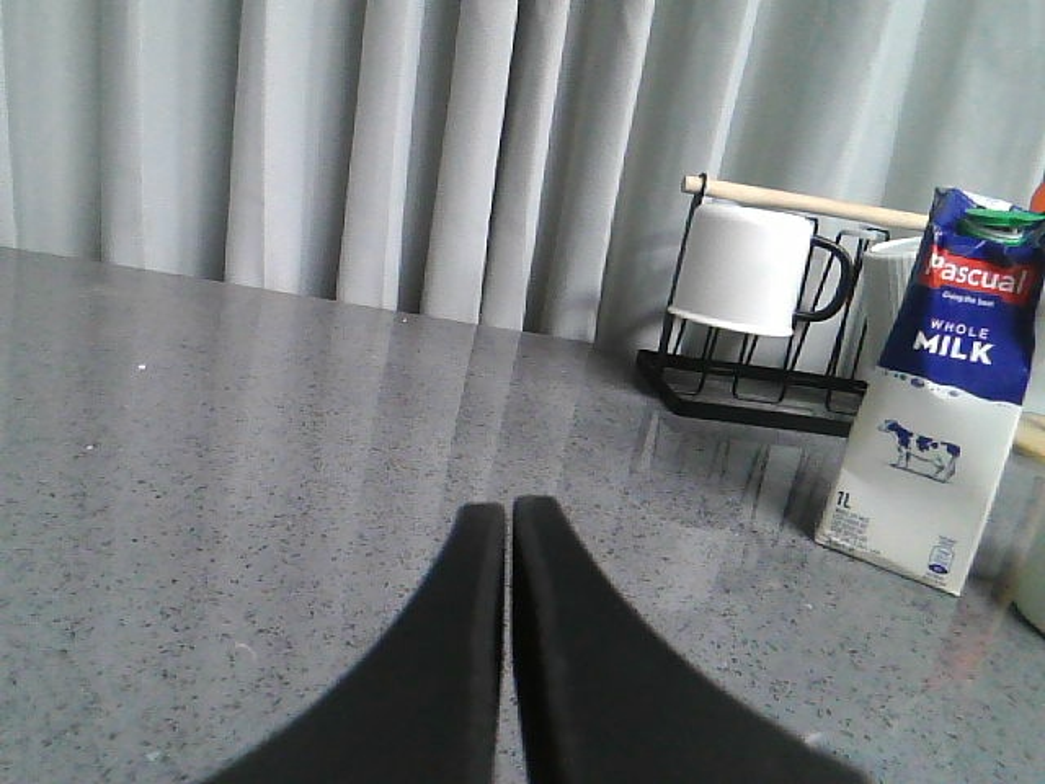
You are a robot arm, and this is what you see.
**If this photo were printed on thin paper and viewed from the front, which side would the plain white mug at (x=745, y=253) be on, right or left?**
right

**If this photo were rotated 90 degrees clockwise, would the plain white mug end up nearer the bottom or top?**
bottom

